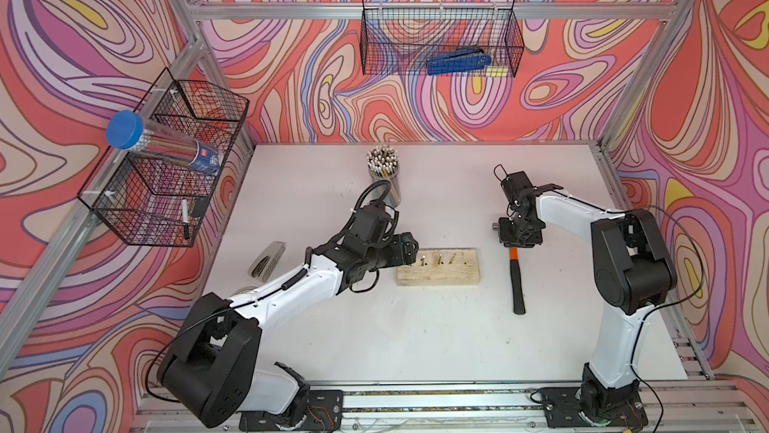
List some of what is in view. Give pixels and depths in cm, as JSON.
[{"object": "clear tube with blue cap", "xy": [129, 129], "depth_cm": 62.6}, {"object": "blue tool in basket", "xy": [476, 59], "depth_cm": 87.9}, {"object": "grey stapler", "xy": [264, 263], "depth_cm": 92.6}]
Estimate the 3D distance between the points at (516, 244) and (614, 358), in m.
0.329
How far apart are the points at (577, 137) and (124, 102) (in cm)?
125.7
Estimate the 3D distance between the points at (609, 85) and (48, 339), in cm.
138.3
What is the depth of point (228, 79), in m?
1.070
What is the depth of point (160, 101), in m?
0.776
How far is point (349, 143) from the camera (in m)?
1.260
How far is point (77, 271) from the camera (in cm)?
62.6
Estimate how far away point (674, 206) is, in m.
0.949
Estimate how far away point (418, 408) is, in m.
0.763
